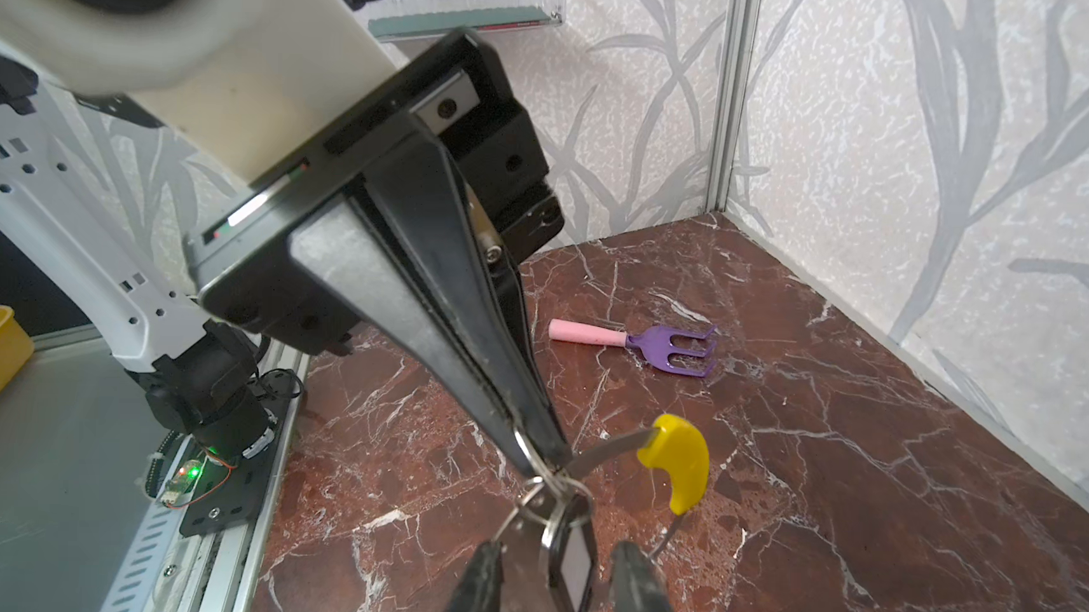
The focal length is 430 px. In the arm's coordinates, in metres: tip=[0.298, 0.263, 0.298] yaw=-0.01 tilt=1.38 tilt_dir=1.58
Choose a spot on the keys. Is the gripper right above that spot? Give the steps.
Keys: pixel (574, 568)
Going straight down, the gripper lands at: (546, 560)
Gap right in the image: about 0.006 m
Gap up in the image: about 0.001 m
Image right, in the arm's axes = (cos(yaw), sin(yaw)) = (cos(-0.01), sin(-0.01)) = (1.000, -0.010)
Image up, in the arm's axes = (-sin(yaw), cos(yaw)) = (0.010, 1.000)
Move = gap right * image right + gap up * image up = 0.006 * (1.000, -0.010) + 0.001 * (0.010, 1.000) = (0.006, 0.001) m
New position = tip + move = (0.298, 0.263) + (0.006, 0.001) = (0.304, 0.264) m
Distance to move = sqrt(0.006^2 + 0.001^2) = 0.006 m
Lined up (within 0.02 m)? 0.006 < 0.02, so yes
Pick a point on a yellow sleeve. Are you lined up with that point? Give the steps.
Yellow sleeve: pixel (680, 459)
Going straight down, the gripper lands at: (546, 560)
Gap right in the image: about 0.041 m
Gap up in the image: about 0.037 m
Image right, in the arm's axes = (cos(yaw), sin(yaw)) = (cos(-0.01), sin(-0.01)) = (1.000, -0.010)
Image up, in the arm's axes = (-sin(yaw), cos(yaw)) = (0.010, 1.000)
Move = gap right * image right + gap up * image up = 0.041 * (1.000, -0.010) + 0.037 * (0.010, 1.000) = (0.041, 0.037) m
New position = tip + move = (0.298, 0.263) + (0.041, 0.037) = (0.339, 0.300) m
Distance to move = sqrt(0.041^2 + 0.037^2) = 0.055 m
Lined up (within 0.02 m)? 0.055 >= 0.02, so no
